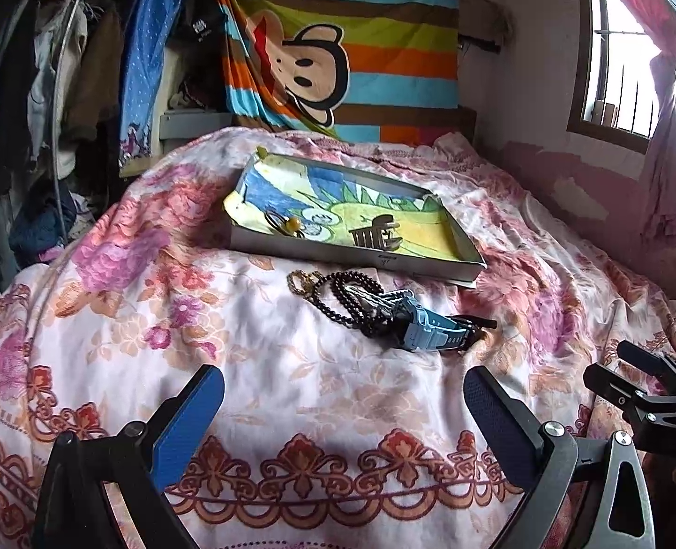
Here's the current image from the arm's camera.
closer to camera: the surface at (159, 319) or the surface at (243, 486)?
Closer: the surface at (243, 486)
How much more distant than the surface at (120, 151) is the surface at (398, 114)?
0.805m behind.
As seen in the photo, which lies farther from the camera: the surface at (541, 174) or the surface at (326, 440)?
The surface at (541, 174), I'd say.
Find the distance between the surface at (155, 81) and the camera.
About 0.789m from the camera.
